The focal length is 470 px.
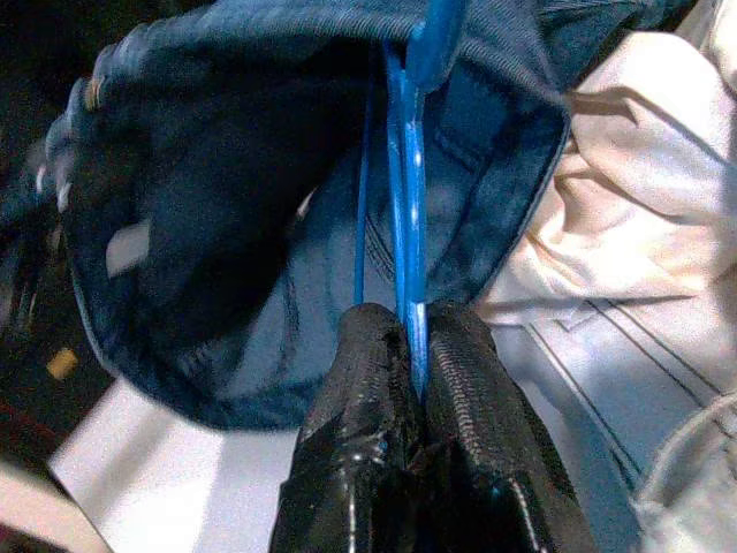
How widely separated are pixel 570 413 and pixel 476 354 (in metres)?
0.123

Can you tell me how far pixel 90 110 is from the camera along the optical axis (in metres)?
0.147

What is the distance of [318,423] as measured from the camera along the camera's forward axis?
62 millimetres

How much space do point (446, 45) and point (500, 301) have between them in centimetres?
15.0

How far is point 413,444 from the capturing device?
0.064 m

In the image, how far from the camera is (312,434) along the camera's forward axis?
0.200 feet

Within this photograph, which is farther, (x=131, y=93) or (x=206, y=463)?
(x=206, y=463)

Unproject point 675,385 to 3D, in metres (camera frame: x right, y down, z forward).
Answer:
(0.102, 0.036, 0.155)

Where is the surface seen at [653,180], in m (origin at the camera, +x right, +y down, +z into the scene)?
(0.109, -0.037, 0.178)

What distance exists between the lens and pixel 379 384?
66mm

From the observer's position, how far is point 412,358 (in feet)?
0.255

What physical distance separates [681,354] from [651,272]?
3.5 cm

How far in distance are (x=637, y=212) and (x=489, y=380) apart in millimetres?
155

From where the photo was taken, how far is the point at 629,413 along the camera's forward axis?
0.522 feet

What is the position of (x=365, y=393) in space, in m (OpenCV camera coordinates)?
(0.000, 0.016, 0.064)

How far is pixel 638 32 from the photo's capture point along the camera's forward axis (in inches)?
7.24

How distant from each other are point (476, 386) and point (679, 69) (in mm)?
166

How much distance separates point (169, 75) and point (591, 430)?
18.2cm

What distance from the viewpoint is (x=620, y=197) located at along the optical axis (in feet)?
0.629

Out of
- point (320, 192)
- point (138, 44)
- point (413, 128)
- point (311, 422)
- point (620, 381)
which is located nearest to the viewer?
point (311, 422)

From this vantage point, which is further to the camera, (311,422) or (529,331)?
(529,331)

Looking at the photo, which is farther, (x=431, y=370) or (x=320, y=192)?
(x=320, y=192)

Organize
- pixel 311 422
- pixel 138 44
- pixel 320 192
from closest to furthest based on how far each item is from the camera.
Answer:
pixel 311 422, pixel 138 44, pixel 320 192
